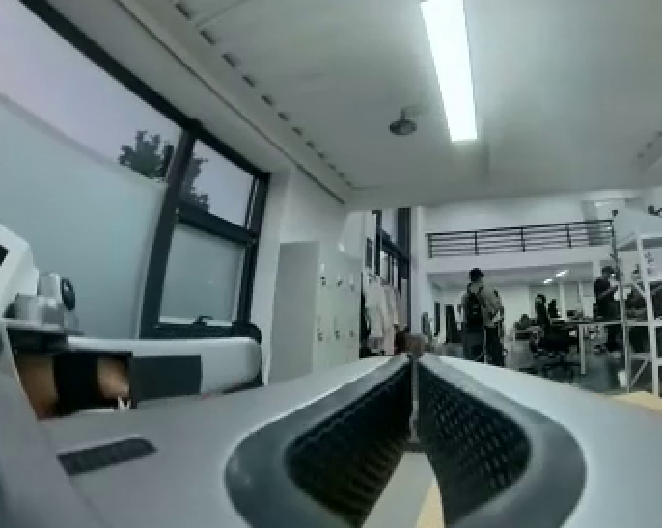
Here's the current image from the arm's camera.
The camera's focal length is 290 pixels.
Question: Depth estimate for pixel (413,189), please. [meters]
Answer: Close to 3.312 m.

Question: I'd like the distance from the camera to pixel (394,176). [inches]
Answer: It's about 126.9 in away.

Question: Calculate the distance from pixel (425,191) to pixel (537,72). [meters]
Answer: About 1.948 m.

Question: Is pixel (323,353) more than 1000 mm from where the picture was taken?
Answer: Yes

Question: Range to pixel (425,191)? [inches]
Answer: Roughly 127.6 in from the viewpoint.

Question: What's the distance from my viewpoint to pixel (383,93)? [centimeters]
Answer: 191.7 cm.

